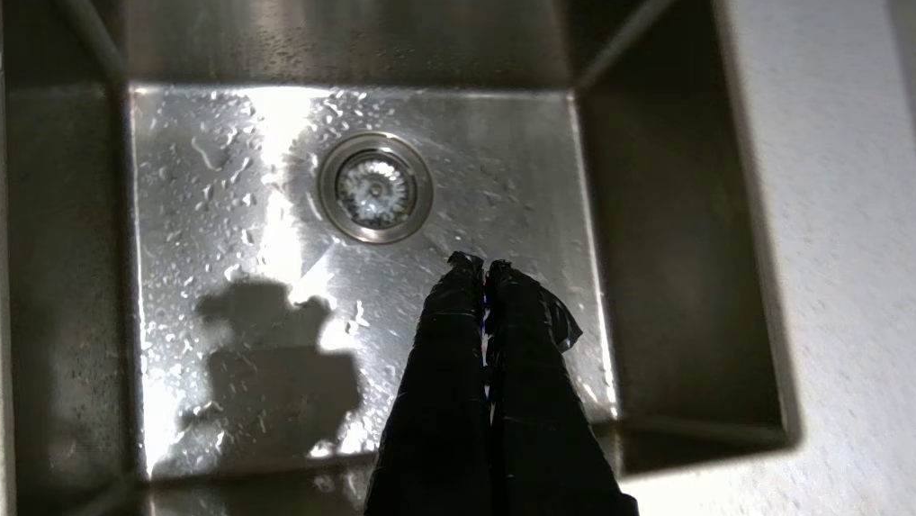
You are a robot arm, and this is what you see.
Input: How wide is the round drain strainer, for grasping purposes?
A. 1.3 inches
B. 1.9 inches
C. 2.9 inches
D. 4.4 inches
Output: D
